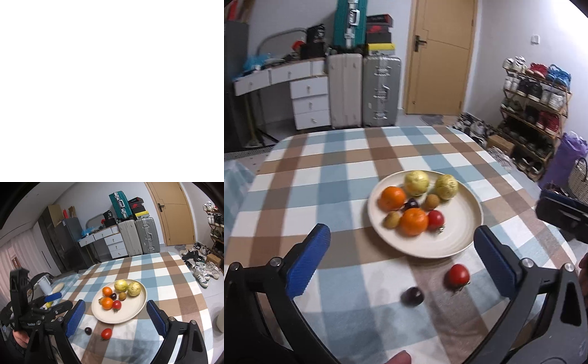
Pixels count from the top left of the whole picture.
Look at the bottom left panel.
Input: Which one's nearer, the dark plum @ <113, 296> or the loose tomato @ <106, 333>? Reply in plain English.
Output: Comparing the dark plum @ <113, 296> and the loose tomato @ <106, 333>, the smaller distance from the camera belongs to the loose tomato.
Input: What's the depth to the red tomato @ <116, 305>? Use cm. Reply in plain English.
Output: Relative to the camera, the red tomato @ <116, 305> sits at a depth of 26 cm.
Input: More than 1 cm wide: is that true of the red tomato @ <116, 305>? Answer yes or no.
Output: yes
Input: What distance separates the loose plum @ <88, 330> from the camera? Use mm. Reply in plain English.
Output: The loose plum @ <88, 330> is at a depth of 216 mm.
